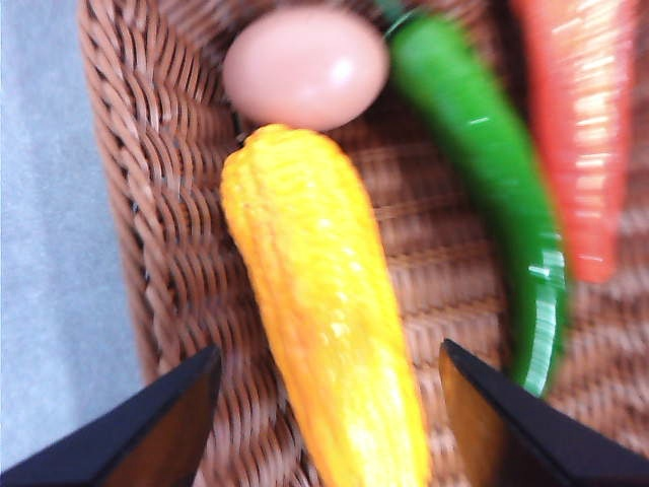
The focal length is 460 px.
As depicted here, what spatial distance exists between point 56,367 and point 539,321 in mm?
196

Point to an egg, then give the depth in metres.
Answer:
[305, 66], 0.160 metres

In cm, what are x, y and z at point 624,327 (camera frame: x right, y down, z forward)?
(11.4, 3.3, 18.1)

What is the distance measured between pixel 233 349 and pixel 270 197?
0.05m

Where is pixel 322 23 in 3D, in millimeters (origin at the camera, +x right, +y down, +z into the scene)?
(-3, -76, 160)

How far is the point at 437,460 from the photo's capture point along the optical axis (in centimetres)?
17.9

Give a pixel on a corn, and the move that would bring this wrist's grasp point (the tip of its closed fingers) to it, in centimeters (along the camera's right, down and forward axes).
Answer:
(325,407), offset (-0.3, 2.0, 1.7)

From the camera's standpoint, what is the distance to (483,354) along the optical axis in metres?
0.18

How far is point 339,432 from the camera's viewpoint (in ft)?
0.46

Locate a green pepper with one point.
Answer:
(487,172)

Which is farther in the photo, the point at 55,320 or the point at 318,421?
the point at 55,320

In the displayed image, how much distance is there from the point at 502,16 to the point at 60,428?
0.24m

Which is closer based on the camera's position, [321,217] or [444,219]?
[321,217]

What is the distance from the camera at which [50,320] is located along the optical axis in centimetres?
19.9

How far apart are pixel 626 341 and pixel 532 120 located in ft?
0.31

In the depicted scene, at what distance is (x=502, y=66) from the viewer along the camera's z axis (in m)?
0.17

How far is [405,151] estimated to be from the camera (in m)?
0.19

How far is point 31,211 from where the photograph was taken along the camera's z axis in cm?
20.4

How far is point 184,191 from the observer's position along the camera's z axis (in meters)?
0.15

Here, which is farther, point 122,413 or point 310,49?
point 310,49
